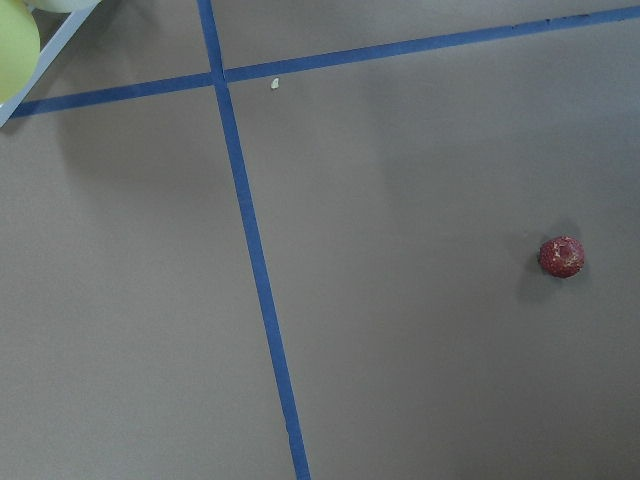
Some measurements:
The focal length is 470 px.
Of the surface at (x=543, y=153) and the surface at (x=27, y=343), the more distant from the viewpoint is the surface at (x=543, y=153).
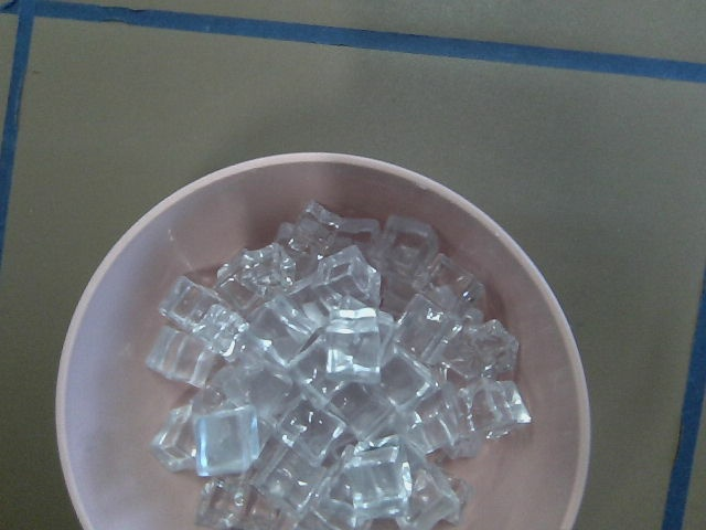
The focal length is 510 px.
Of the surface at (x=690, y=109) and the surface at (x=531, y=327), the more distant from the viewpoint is the surface at (x=690, y=109).
